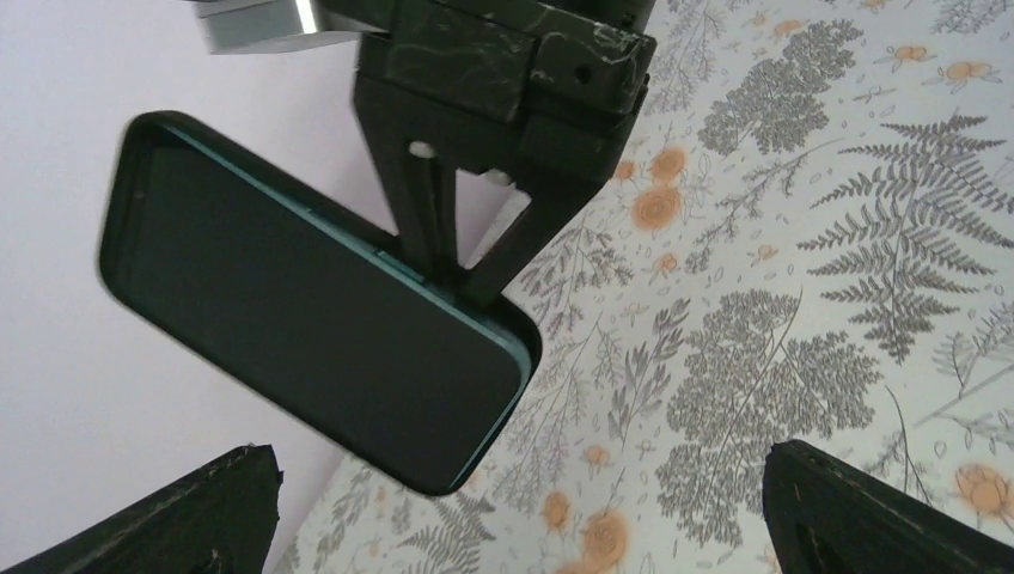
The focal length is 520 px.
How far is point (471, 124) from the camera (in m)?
0.120
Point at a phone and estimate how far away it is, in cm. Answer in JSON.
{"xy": [266, 278], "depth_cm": 16.7}
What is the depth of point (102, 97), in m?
0.296
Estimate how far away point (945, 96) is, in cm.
31.2
